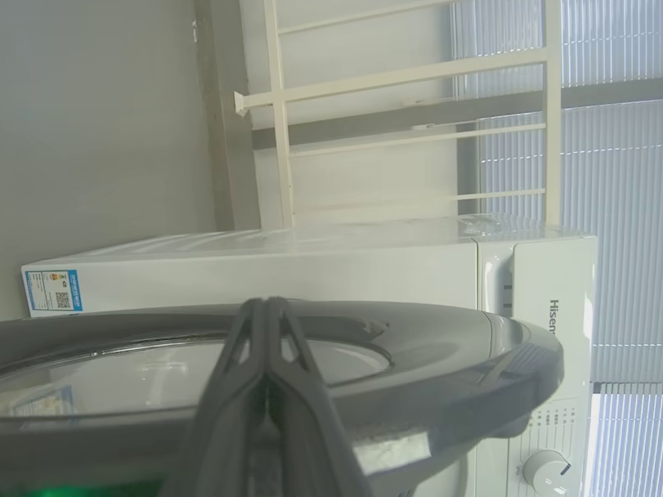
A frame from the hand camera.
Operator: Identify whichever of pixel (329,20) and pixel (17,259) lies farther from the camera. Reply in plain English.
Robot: Depth comparison of pixel (329,20) and pixel (17,259): the farther is pixel (329,20).
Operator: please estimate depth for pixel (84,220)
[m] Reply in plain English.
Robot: Pixel (84,220) sits 0.711 metres from the camera.
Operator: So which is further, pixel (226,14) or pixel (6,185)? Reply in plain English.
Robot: Checking pixel (226,14) against pixel (6,185), the farther from the camera turns out to be pixel (226,14).
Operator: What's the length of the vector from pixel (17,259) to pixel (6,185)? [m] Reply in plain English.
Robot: The real-world distance between pixel (17,259) and pixel (6,185) is approximately 0.119 metres.
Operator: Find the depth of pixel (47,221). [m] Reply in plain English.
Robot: The z-distance from the camera to pixel (47,221) is 0.639 metres.
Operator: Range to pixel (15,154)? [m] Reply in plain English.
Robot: Pixel (15,154) is at a depth of 0.581 metres.
